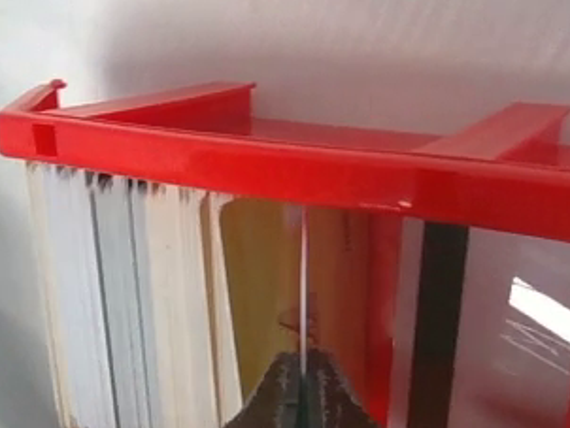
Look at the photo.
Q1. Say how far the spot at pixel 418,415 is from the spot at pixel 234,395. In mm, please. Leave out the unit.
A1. 66

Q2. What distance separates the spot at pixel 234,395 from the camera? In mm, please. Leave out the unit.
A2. 182

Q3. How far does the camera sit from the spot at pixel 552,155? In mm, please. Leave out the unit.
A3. 168

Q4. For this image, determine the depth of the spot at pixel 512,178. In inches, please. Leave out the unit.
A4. 4.4

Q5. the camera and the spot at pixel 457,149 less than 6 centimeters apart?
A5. No

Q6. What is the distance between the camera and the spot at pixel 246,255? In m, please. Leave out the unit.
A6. 0.173

